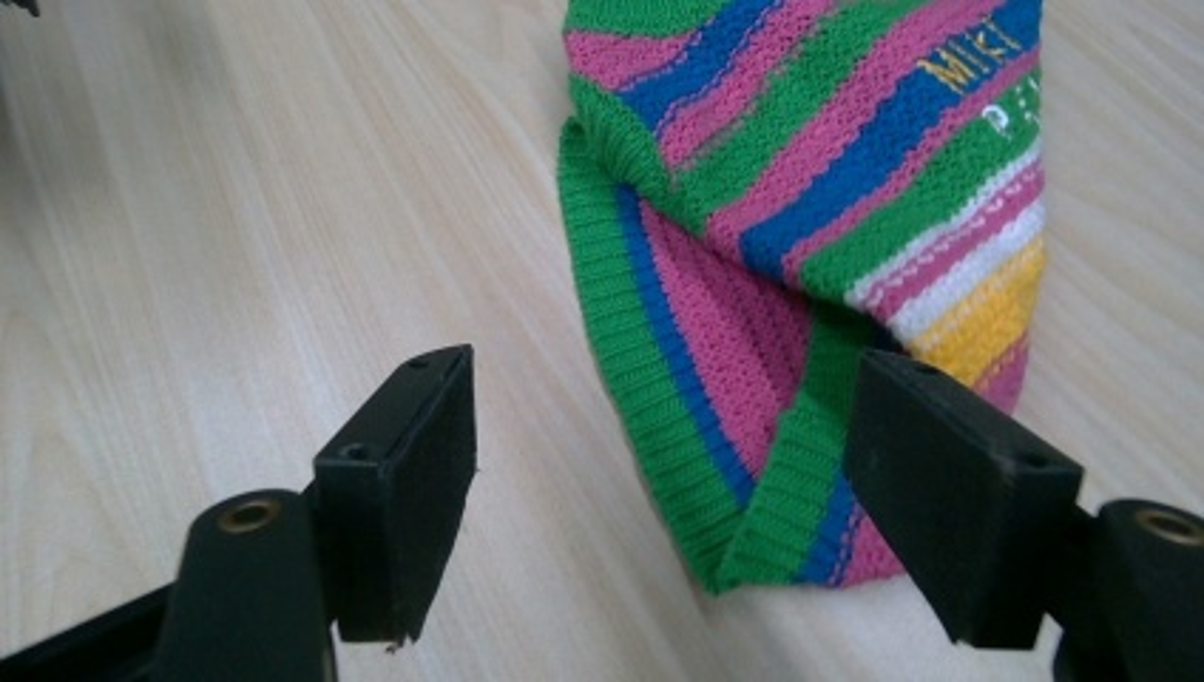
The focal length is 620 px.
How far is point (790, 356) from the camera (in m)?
0.164
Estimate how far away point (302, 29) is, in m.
0.223
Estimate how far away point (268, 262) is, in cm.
18.7
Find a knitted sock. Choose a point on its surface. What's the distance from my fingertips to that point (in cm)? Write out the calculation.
Where the fingertips would meet: at (650, 376), depth ≈ 11.2 cm
Knitted sock: at (799, 146), depth ≈ 16.9 cm
Forward = object depth - fingertip depth = 16.9 - 11.2 = 5.7 cm
Right of the fingertips ≈ 4.6 cm
Down from the fingertips ≈ -6.0 cm
Distance = √(forward² + right² + down²) = √(5.7² + 4.6² + (-6.0)²) = 9.5 cm
